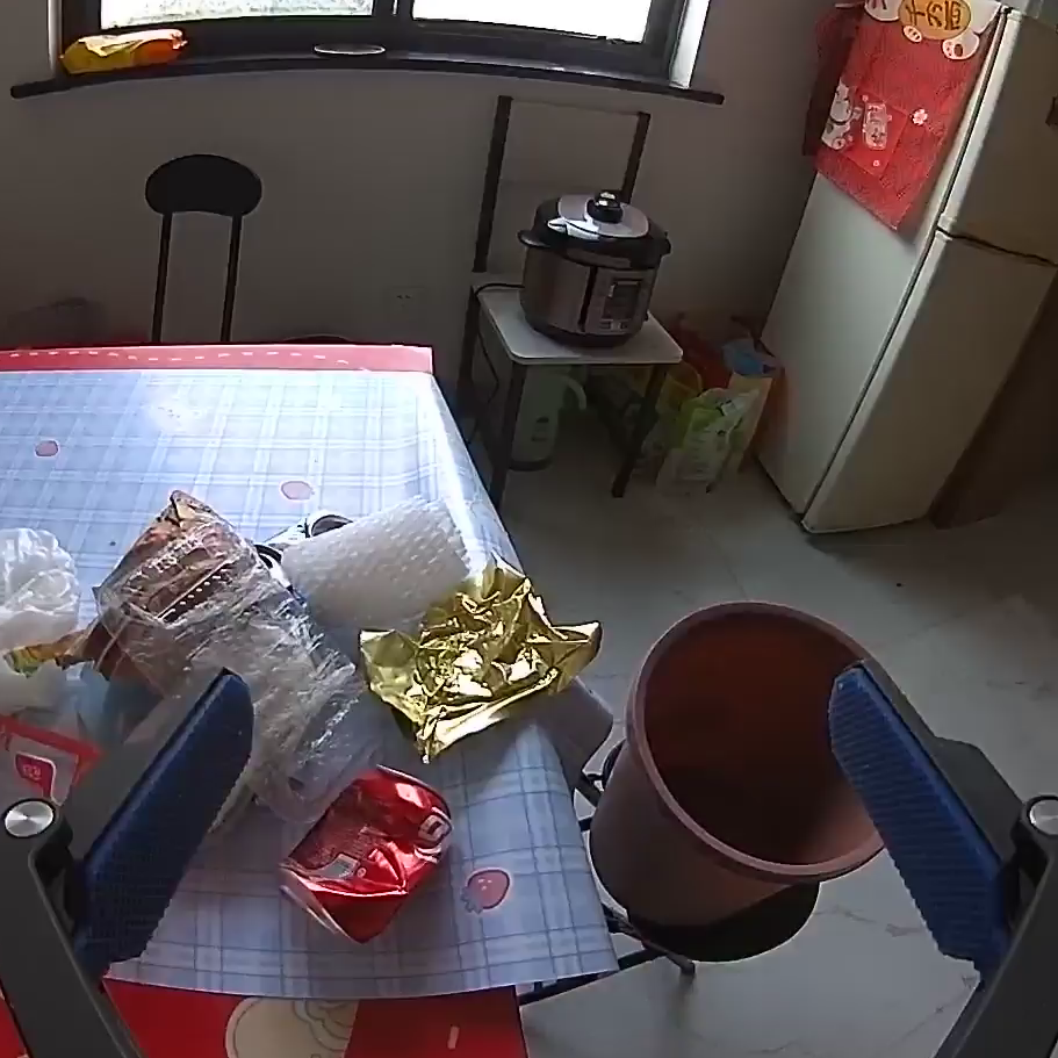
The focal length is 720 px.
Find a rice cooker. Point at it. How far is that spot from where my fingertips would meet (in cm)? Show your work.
Where the fingertips would meet: at (541, 661), depth ~ 12.9 cm
Rice cooker: at (594, 249), depth ~ 130.5 cm
Forward = object depth - fingertip depth = 130.5 - 12.9 = 117.6 cm
Right of the fingertips ~ 11.0 cm
Down from the fingertips ~ -44.1 cm
Total distance = sqrt(forward**2 + right**2 + down**2) = sqrt(117.6**2 + 11.0**2 + (-44.1)**2) = 126.1 cm
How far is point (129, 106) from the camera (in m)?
1.143
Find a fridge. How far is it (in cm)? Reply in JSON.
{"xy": [897, 338], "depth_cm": 140.2}
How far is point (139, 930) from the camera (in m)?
0.068
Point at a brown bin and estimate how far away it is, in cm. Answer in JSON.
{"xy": [728, 799], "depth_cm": 70.8}
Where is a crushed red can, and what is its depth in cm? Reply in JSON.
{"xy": [380, 836], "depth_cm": 35.3}
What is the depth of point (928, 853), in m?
0.077
